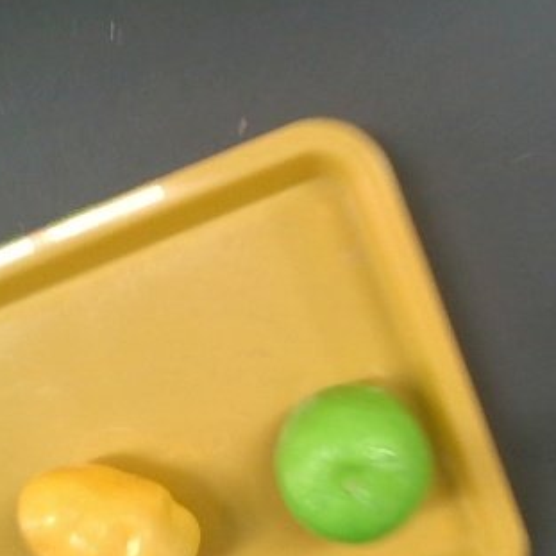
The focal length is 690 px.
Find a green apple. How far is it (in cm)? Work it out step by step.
Position in the image: (353, 451)
Endpoints: (308, 398), (395, 528)
Apparent span = sqrt((395 - 308)**2 + (528 - 398)**2) = 156 px
Actual span ~ 7.1 cm
Distance = focal length * actual span / apparent span = 690 * 7.1 / 156 = 31.4 cm
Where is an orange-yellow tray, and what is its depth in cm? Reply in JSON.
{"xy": [145, 335], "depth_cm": 36.2}
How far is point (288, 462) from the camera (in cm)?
31.2
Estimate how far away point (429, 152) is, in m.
0.349
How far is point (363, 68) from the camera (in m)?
0.343
